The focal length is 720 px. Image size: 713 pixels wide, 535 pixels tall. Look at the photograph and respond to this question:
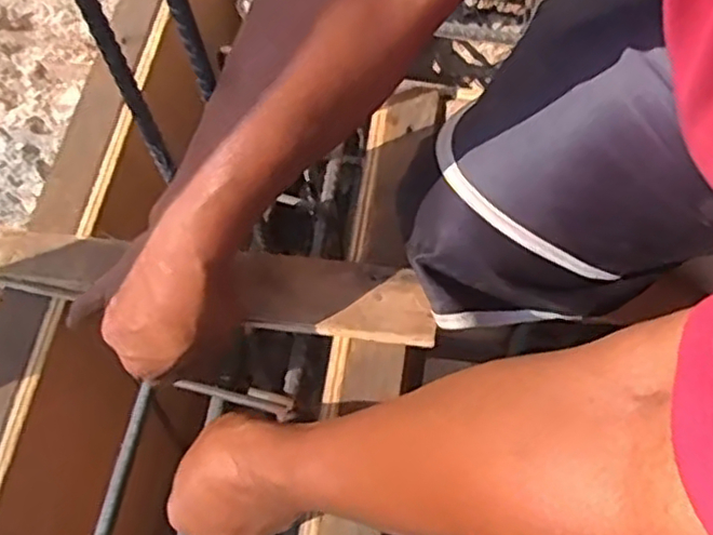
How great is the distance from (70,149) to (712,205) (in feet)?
1.616

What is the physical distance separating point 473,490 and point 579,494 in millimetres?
44

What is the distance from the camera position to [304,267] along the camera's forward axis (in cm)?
52.3

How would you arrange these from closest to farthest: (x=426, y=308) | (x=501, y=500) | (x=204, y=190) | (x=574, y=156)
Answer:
(x=501, y=500) → (x=204, y=190) → (x=574, y=156) → (x=426, y=308)

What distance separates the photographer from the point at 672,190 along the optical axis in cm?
45.6

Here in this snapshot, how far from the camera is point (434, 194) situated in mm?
472

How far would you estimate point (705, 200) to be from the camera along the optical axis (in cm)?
46.0

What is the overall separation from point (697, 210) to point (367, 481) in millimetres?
300

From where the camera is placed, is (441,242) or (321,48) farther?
(441,242)

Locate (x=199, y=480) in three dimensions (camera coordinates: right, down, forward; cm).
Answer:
(-9.2, 12.5, 42.9)

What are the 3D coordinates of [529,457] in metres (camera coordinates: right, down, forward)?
(0.058, 0.063, 0.238)

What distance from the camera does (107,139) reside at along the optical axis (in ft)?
1.992

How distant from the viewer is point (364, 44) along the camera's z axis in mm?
355

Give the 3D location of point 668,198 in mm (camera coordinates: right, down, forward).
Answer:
(202, -45, 460)

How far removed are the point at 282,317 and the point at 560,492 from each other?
313mm

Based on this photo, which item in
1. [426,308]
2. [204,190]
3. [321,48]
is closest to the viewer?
[321,48]

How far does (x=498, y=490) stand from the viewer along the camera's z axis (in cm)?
24.2

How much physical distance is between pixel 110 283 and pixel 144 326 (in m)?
0.067

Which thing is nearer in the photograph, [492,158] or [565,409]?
[565,409]

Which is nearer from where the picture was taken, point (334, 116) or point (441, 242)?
point (334, 116)

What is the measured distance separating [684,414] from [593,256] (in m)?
0.295

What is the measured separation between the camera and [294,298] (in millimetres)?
515

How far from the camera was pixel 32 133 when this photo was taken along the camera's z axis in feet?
3.855
